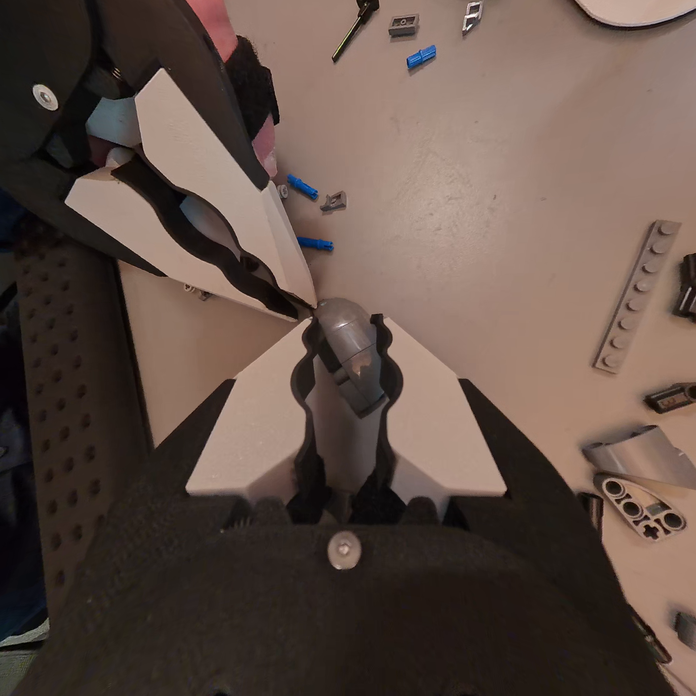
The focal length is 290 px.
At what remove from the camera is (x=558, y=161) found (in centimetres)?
13.6

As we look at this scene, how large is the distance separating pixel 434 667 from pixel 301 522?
0.13 meters

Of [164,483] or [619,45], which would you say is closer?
[164,483]

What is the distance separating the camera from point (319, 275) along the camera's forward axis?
17.3 centimetres

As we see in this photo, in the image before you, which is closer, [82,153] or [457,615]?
[457,615]

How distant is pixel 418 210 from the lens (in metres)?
0.16

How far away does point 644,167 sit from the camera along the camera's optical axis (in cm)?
12.4

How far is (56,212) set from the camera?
11.3 cm

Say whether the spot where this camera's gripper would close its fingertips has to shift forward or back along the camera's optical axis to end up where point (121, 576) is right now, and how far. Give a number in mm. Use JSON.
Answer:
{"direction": "back", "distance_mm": 103}

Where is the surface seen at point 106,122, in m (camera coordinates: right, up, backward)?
(-0.090, 0.084, -0.109)

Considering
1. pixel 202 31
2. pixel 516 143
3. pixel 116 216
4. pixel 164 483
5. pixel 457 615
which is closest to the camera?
pixel 457 615

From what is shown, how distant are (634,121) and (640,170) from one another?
2.3cm

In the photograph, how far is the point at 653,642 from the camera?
0.10 m

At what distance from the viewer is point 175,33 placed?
82mm

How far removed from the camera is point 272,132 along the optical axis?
0.14m

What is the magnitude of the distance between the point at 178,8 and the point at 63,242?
0.24m

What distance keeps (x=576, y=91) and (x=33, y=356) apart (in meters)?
0.39

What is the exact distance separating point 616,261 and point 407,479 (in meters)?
0.13

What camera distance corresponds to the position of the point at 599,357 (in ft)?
0.39

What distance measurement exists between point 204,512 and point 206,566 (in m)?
0.01

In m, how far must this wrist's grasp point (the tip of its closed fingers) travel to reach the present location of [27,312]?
0.28

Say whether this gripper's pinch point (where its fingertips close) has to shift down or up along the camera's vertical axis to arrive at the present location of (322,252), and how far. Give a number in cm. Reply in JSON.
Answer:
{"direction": "up", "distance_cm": 4.2}

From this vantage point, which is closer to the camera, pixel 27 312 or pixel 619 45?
pixel 619 45

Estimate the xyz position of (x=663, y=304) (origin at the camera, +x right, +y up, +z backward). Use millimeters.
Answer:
(126, 17, -117)

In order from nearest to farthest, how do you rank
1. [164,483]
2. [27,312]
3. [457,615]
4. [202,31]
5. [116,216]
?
[457,615], [164,483], [202,31], [116,216], [27,312]

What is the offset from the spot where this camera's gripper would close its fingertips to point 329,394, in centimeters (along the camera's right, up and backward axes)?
(-1.1, -4.1, -0.9)

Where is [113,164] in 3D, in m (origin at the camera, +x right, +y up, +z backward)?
(-0.093, 0.073, -0.116)
